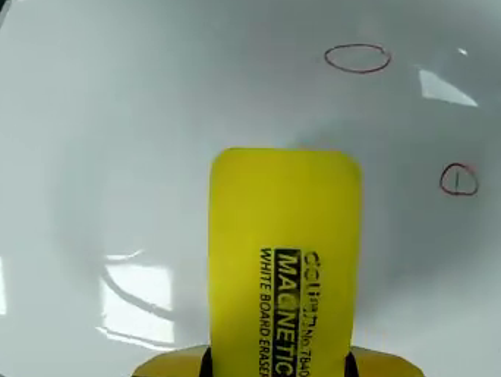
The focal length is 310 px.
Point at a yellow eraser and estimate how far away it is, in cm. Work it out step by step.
Position in the image: (286, 206)
Edges: (210, 295), (353, 299)
Size in pixels = √((353 - 210)² + (299 - 295)²) = 143 px
True size ≈ 4.3 cm
Distance from the camera = focal length · true size / size in pixels = 310 · 4.3 / 143 = 9.3 cm
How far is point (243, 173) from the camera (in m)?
0.089
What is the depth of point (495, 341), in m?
0.186
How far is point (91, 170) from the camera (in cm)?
18.4
